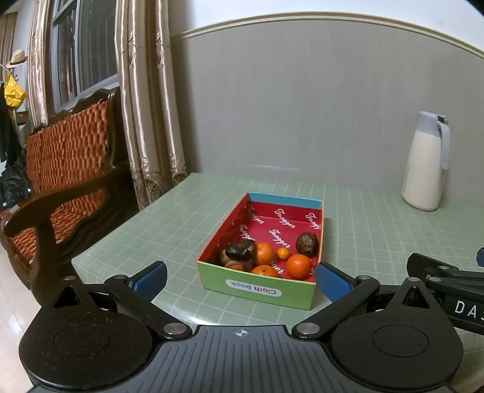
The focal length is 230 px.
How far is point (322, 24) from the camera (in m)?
0.471
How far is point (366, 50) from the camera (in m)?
0.459
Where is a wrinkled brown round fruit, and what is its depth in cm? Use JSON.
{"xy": [306, 244], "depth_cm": 36.7}
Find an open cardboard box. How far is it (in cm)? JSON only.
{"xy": [214, 241], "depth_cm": 35.7}
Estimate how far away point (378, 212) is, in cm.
49.7
